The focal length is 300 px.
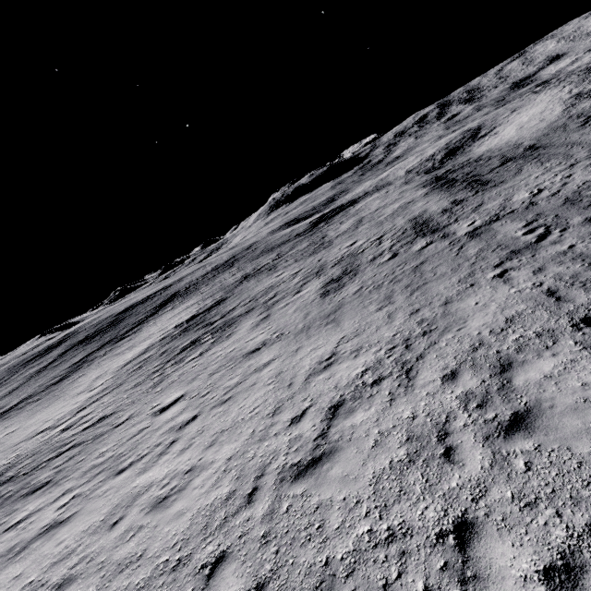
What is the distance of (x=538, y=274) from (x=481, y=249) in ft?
13.9

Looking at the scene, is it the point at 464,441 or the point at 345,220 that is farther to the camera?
the point at 345,220

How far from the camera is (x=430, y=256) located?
51.9ft

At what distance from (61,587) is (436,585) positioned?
25.4 feet

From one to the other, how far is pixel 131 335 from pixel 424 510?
42251 mm

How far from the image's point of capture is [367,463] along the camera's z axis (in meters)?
5.84

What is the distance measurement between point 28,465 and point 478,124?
241ft

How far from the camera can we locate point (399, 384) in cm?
770

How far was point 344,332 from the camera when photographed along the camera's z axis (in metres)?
12.3

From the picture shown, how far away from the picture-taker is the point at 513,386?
19.8ft

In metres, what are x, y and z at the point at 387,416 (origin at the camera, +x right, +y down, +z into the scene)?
(2.12, 2.80, 6.81)

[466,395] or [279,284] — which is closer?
[466,395]

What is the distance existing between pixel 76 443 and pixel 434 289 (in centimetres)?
1846

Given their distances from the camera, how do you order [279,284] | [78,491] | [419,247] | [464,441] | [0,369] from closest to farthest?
1. [464,441]
2. [78,491]
3. [419,247]
4. [279,284]
5. [0,369]

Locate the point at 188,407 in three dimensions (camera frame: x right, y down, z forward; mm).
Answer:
(-4498, 4731, 12461)

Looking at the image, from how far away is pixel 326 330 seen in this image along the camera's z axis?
1348 cm

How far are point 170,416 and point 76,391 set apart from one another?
67.9 feet

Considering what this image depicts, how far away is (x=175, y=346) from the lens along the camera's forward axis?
24266 millimetres

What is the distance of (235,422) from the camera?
9.62 meters

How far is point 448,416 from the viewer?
6039mm

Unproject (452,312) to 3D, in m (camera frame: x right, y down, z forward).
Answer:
(5.23, 0.57, 9.82)

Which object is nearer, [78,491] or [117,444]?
[78,491]

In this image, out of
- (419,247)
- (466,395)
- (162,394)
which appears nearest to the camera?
(466,395)
